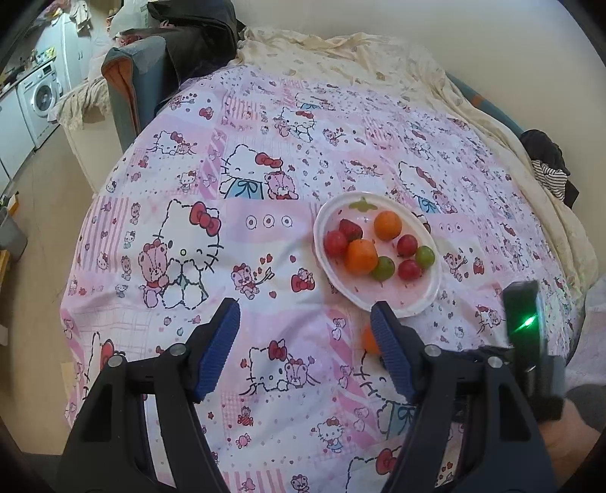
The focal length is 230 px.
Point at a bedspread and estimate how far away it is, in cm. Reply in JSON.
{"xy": [205, 212], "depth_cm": 26.0}
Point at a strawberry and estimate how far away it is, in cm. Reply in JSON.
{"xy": [352, 231], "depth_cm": 29.6}
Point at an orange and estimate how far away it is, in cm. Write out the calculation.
Location: (360, 255)
Opposite edges: (361, 239), (361, 275)
Apparent span = 275 - 239 = 36 px
True span: about 4.3 cm
Depth = focal length * true span / apparent span = 230 * 4.3 / 36 = 27.5 cm
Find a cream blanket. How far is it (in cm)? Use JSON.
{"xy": [398, 67], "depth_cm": 100.0}
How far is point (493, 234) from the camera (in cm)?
37.9
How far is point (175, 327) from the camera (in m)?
0.182
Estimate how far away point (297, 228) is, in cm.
29.6
